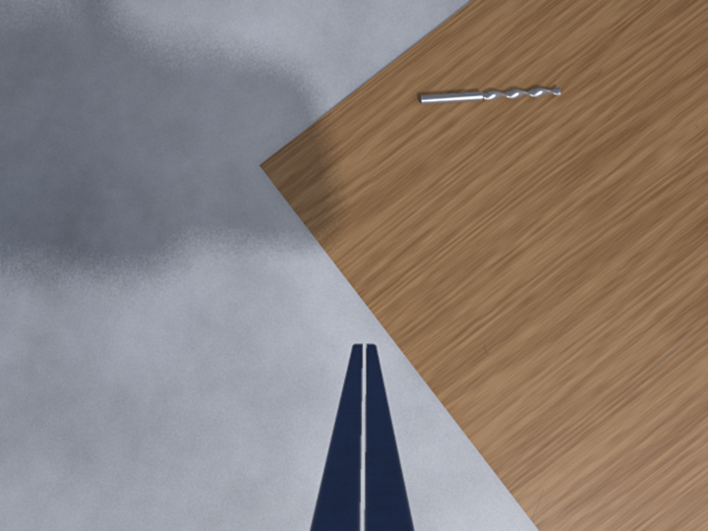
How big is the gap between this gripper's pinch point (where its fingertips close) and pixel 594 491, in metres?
0.139

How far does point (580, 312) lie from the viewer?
0.195m

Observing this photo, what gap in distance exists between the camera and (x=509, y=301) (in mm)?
198

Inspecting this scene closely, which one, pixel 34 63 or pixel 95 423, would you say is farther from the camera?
pixel 34 63

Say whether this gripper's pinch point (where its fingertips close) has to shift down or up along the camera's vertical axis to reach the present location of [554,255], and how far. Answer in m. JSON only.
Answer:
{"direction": "up", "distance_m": 0.027}

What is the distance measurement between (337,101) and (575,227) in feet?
0.407

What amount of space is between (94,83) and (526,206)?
0.726 feet

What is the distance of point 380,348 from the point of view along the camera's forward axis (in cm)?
20.2

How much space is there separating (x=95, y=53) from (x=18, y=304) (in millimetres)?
132

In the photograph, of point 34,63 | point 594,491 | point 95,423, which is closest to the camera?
point 594,491

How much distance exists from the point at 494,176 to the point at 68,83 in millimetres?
218

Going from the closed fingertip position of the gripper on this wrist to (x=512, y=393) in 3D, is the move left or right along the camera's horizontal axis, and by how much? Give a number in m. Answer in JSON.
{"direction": "right", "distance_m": 0.066}

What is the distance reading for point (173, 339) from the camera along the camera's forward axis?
0.211 m

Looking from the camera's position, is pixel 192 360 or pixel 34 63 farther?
pixel 34 63

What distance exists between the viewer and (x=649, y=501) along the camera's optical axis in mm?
184

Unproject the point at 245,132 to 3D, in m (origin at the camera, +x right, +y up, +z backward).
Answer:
(-0.053, 0.065, -0.219)

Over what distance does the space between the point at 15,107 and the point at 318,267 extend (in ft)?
0.589

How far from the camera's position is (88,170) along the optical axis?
0.224 m

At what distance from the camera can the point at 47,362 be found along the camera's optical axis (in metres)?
0.215

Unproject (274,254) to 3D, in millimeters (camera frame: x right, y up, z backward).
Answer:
(-37, 5, -211)

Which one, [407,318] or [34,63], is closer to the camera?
[407,318]

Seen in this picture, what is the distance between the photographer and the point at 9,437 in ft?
0.697

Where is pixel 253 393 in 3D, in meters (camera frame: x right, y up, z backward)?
(-0.046, -0.058, -0.205)

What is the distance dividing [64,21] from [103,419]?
0.204m

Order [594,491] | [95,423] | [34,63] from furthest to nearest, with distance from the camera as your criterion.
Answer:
1. [34,63]
2. [95,423]
3. [594,491]

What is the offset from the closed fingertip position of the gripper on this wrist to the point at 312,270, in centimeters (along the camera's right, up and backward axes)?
(-2.2, 2.0, -9.1)

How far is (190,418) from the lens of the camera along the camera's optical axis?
0.206 m
